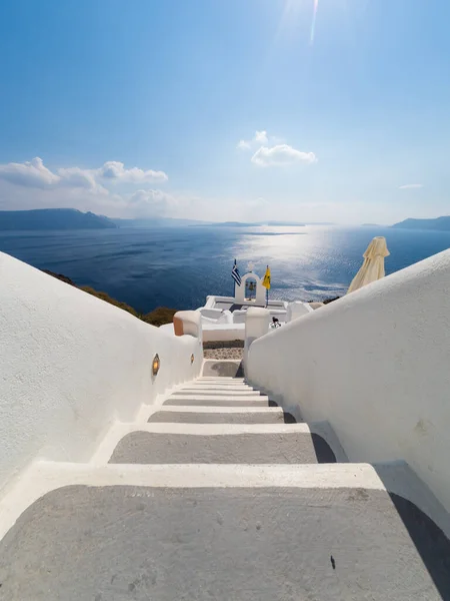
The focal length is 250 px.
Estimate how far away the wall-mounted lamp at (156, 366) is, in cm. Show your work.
Opposite edges: (156, 353), (155, 376)
Actual span: about 28.0 cm
Span in pixels = sqrt((156 - 155)^2 + (376 - 353)^2) = 23 px
Distance = focal length * actual span / span in pixels = 250 * 28.0 / 23 = 304.3 cm
